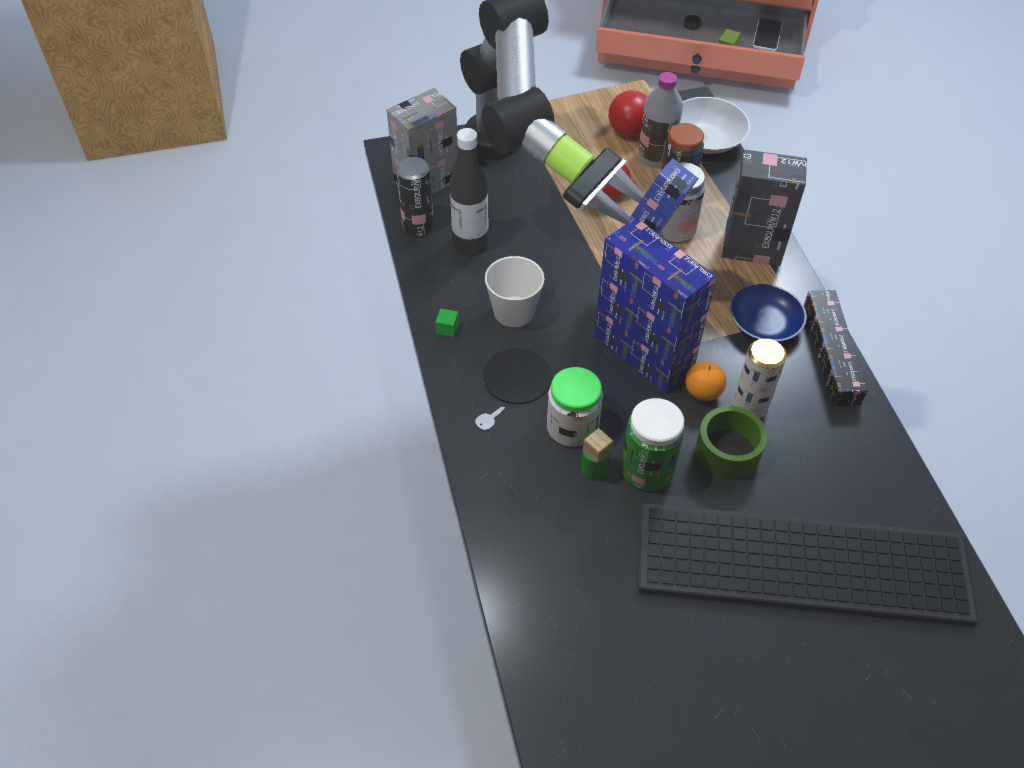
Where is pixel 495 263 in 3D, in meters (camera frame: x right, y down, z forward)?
(-0.026, -0.187, 1.617)

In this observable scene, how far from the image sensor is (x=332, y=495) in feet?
7.280

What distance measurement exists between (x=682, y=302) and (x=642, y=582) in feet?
1.235

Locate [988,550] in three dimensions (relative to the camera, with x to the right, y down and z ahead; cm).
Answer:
(98.3, 34.4, 215.3)

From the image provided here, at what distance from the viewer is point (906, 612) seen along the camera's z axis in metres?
1.344

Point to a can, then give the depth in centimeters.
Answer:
(415, 196), 168.3 centimeters

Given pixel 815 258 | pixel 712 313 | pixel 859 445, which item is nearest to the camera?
pixel 859 445

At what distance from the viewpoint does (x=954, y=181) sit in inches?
111.08

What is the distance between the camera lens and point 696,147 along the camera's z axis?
1.691m

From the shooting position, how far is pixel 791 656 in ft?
4.337

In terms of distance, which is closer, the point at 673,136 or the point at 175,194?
the point at 673,136

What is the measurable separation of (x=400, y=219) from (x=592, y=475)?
601 millimetres

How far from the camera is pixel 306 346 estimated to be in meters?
2.461

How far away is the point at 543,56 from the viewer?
3136 mm

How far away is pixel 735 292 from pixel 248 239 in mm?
1442

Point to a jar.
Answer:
(574, 406)

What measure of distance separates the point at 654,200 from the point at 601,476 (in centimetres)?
40.0

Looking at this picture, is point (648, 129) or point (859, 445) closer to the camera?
point (859, 445)

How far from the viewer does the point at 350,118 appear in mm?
2957
